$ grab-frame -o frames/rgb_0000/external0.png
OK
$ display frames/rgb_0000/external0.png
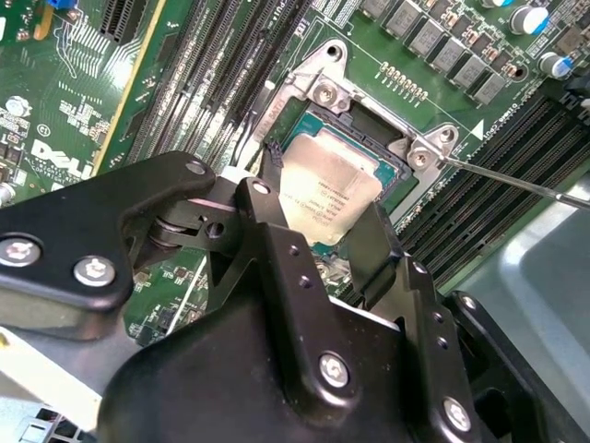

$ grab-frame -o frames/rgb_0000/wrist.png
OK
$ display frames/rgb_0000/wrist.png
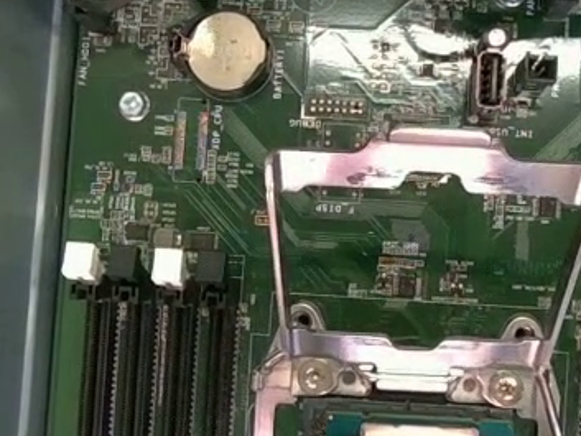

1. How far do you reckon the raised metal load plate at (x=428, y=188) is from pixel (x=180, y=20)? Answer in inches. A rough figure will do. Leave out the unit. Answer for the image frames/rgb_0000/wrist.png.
3
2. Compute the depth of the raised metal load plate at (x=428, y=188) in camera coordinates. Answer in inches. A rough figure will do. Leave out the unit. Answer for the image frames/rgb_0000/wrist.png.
6
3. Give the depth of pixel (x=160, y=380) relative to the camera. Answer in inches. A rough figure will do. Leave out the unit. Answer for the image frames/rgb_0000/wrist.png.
7
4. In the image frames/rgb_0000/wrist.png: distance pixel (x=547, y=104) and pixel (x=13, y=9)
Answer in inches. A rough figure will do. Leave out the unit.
5
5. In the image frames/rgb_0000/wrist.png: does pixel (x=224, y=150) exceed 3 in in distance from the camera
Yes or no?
Yes.
